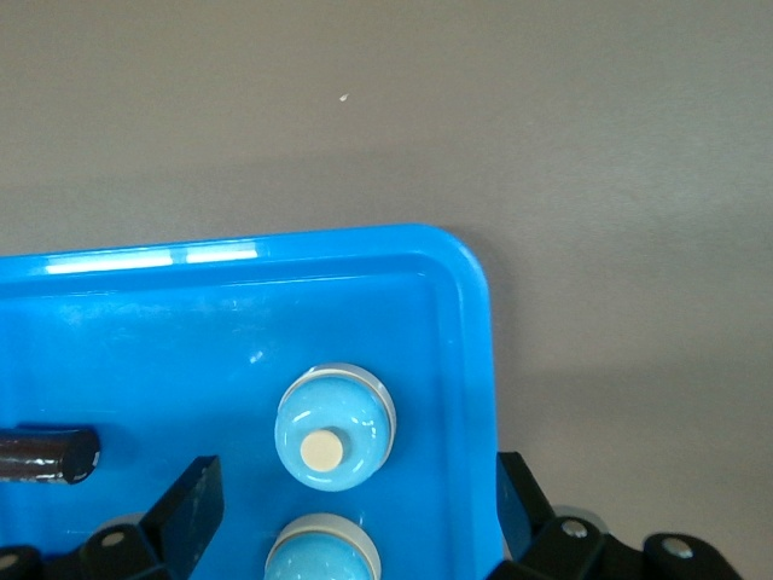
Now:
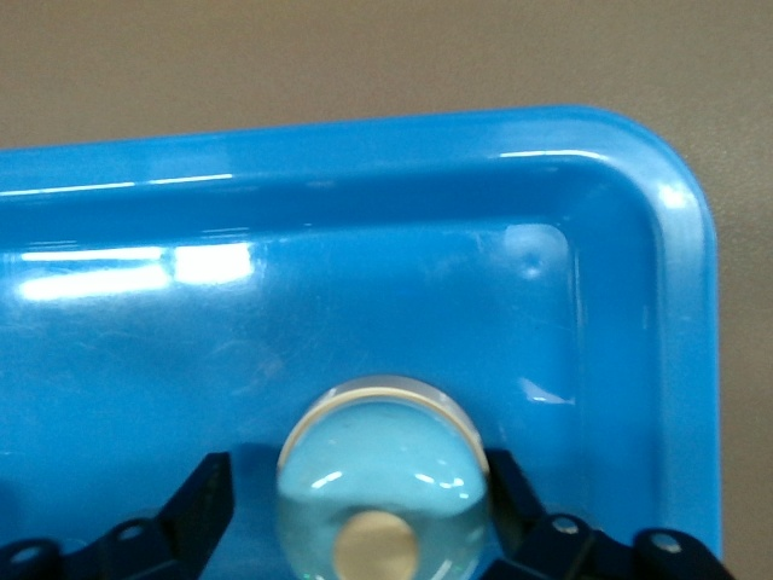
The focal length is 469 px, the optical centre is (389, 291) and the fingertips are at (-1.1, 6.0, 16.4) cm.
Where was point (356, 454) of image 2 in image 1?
[316, 404]
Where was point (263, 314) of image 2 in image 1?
[266, 328]
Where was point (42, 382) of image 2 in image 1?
[139, 368]
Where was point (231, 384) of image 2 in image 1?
[251, 365]
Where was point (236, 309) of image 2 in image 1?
[250, 325]
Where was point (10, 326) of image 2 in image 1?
[119, 337]
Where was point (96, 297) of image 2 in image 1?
[167, 320]
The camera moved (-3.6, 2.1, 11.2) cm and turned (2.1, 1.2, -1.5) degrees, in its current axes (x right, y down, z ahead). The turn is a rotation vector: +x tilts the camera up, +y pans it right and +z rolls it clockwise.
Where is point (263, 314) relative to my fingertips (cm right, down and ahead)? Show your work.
In image 1: (266, 328)
Lens distortion: small
Corrected for the turn = (266, 328) rotated by (-2.1, -1.2, 1.5) degrees = (254, 342)
Parallax in y = 342 - 314 = 28 px
Pixels from centre = 342 - 291 = 51 px
Depth = (focal length * move down - pixels from centre * move ahead) / parallax = (469 * 2.1 - 51 * 11.2) / 28 = (984.9 - 571.2) / 28 = 413.7 / 28 = 14.8 cm
Right of the camera = (x - centre x) * depth / focal length = (263 - 389) * 14.8 / 469 = -4.0 cm
Down from the camera = (y - centre y) * depth / focal length = (314 - 291) * 14.8 / 469 = 0.7 cm
Offset = (right, down, depth) - fingertips = (-4.0, 0.7, 14.8) - (-1.1, 6.0, 16.4) = (-2.9, -5.3, -1.6) cm
Would the fingertips close on that exact spot? no
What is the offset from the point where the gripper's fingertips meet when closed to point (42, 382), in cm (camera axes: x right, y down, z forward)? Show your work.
In image 1: (139, 368)
Lens distortion: small
Corrected for the turn = (139, 368) rotated by (-2.1, -1.2, 1.5) degrees = (122, 380)
Parallax in x = 122 - 42 = 80 px
Pixels from centre = 122 - 389 = -267 px
Depth = (focal length * move right - pixels from centre * move ahead) / parallax = (469 * (-3.6) - (-267) * 11.2) / 80 = (-1688.4 - (-2990.4)) / 80 = 1302 / 80 = 16.3 cm
Right of the camera = (x - centre x) * depth / focal length = (42 - 389) * 16.3 / 469 = -12.1 cm
Down from the camera = (y - centre y) * depth / focal length = (382 - 291) * 16.3 / 469 = 3.2 cm
Offset = (right, down, depth) - fingertips = (-12.1, 3.2, 16.3) - (-1.1, 6.0, 16.4) = (-11.0, -2.8, -0.1) cm
Would the fingertips close on that exact spot? no
